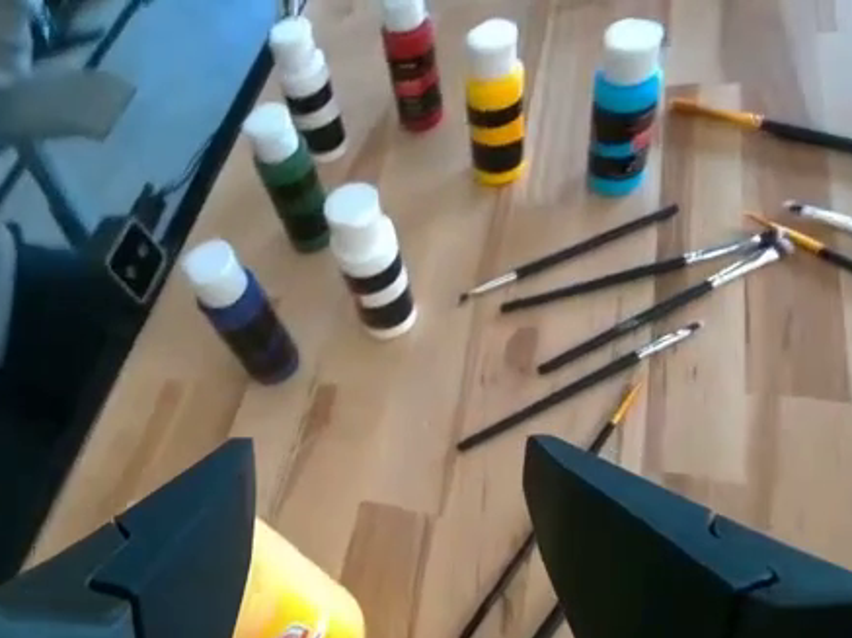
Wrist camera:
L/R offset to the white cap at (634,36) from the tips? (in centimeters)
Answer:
13.5cm right
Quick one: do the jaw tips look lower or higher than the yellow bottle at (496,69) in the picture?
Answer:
lower
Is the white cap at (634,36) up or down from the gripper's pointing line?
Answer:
up
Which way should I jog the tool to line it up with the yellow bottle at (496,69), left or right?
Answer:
right
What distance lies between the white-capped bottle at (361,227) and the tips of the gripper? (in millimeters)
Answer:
approximately 206mm
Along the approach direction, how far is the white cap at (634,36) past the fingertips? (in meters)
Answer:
approximately 0.253m
